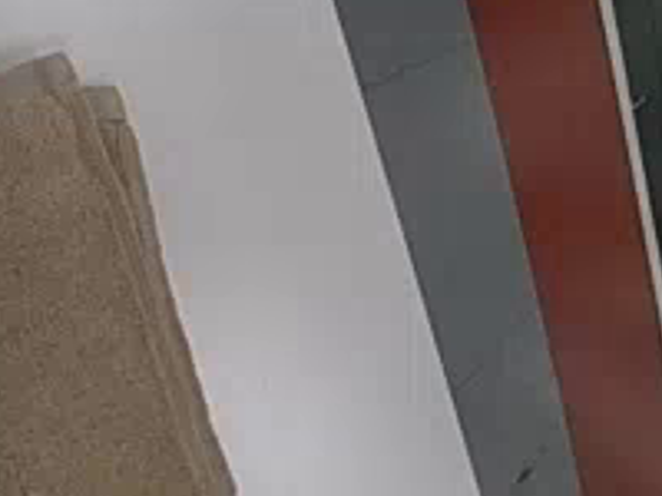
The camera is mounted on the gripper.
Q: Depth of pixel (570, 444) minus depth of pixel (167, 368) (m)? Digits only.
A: 2.16
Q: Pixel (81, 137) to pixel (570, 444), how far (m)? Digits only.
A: 2.45
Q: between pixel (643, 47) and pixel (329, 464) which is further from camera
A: pixel (643, 47)
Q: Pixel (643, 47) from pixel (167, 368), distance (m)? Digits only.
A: 3.02
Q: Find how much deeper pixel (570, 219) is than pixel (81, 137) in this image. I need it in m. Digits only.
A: 2.21
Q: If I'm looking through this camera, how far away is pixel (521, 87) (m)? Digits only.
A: 2.26
